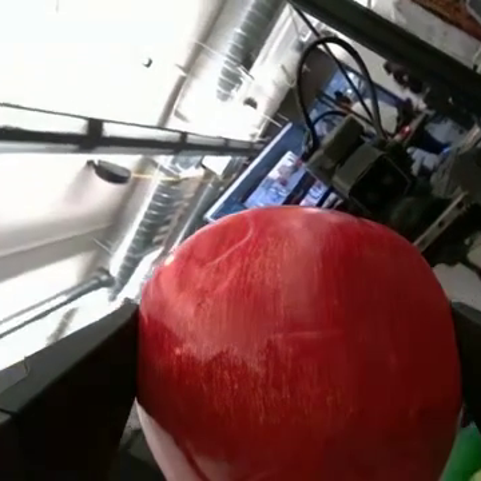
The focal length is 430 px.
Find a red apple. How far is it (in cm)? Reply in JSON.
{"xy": [298, 349], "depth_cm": 7.9}
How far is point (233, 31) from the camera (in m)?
4.07
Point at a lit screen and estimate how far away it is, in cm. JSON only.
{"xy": [279, 169], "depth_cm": 168.6}
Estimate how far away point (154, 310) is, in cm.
9.0
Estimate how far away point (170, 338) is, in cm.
8.5
